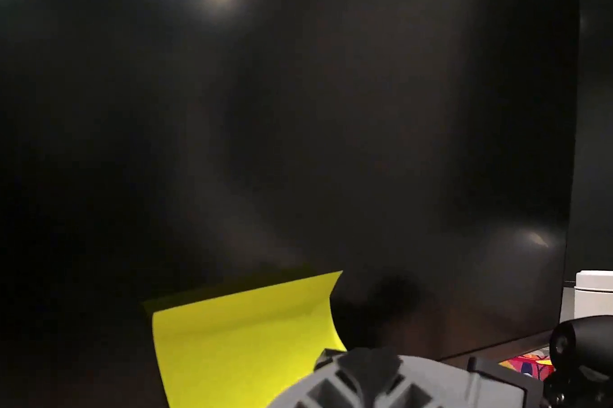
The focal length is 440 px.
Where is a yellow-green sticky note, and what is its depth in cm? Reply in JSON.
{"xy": [232, 351], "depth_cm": 17.0}
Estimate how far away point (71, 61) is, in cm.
12.6
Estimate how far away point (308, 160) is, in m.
0.19
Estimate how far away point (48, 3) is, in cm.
11.8
